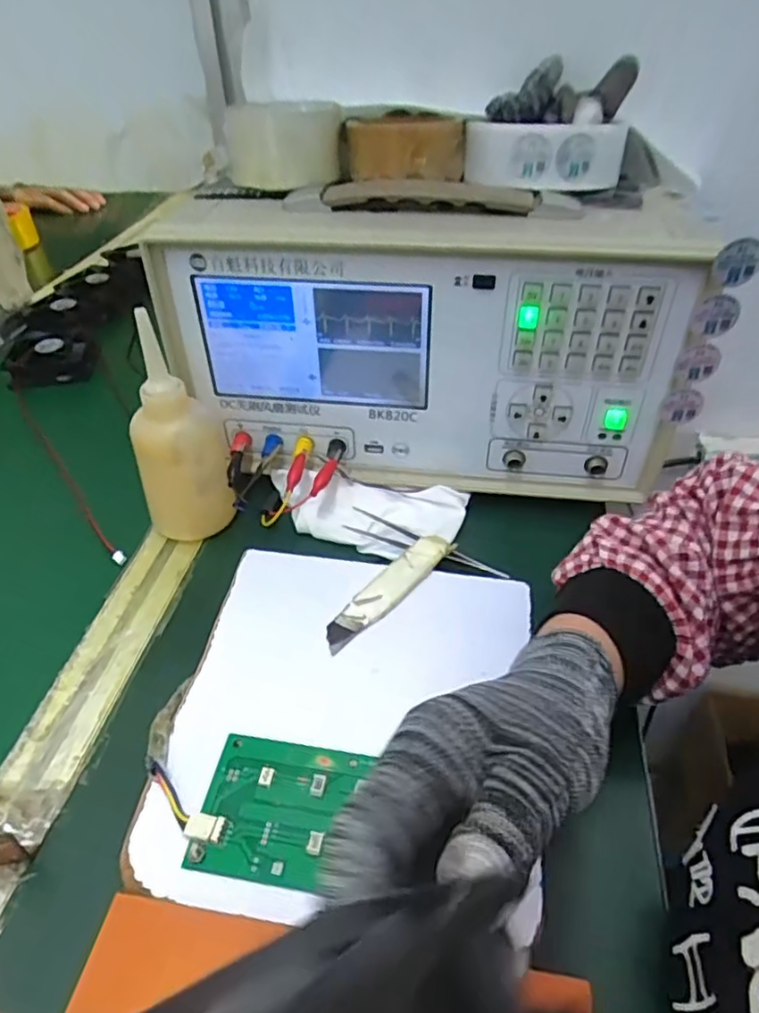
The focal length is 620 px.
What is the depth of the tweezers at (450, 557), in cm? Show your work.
Edges: (355, 511), (509, 575)
Physical span across the line of sight ≈ 11.8 cm
Apparent span = √((509 - 355)² + (575 - 511)²) = 167 px
Depth = focal length · physical span / apparent span = 620 · 11.8 / 167 = 43.8 cm
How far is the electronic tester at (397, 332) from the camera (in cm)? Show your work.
Edges: (148, 288), (722, 243)
Physical span across the line of sight ≈ 42.4 cm
Apparent span = √((722 - 148)² + (288 - 243)²) = 576 px
Depth = focal length · physical span / apparent span = 620 · 42.4 / 576 = 45.6 cm
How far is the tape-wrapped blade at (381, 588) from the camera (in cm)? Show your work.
Edges: (328, 644), (443, 538)
Physical span across the line of sight ≈ 10.2 cm
Apparent span = √((443 - 328)² + (644 - 538)²) = 156 px
Depth = focal length · physical span / apparent span = 620 · 10.2 / 156 = 40.5 cm
